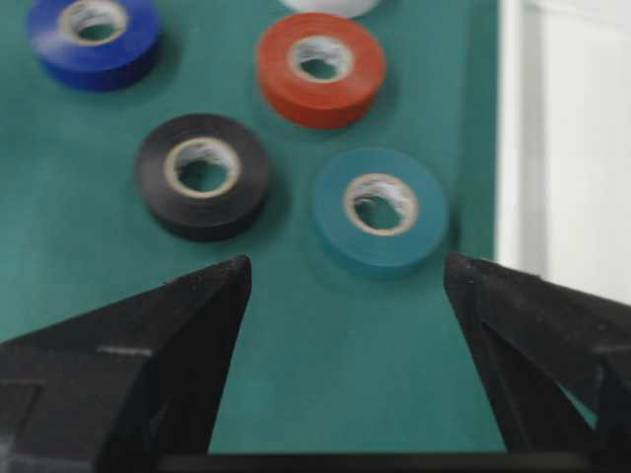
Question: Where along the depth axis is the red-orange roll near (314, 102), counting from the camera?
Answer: roughly 35.8 centimetres

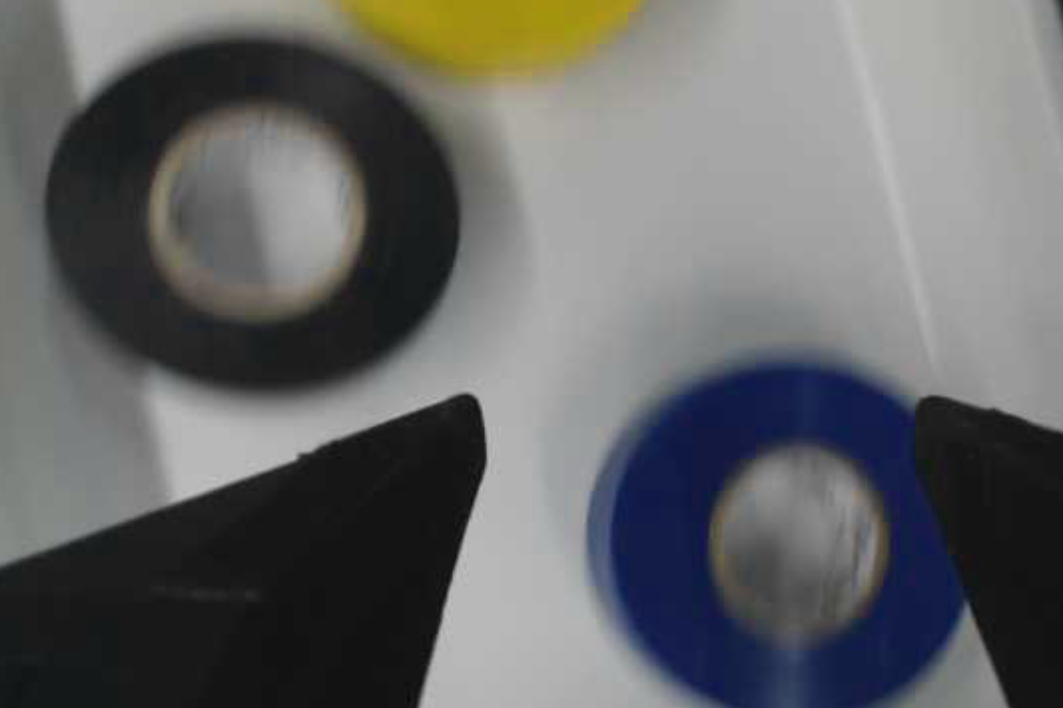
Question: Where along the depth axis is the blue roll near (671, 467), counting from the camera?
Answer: roughly 24.4 centimetres

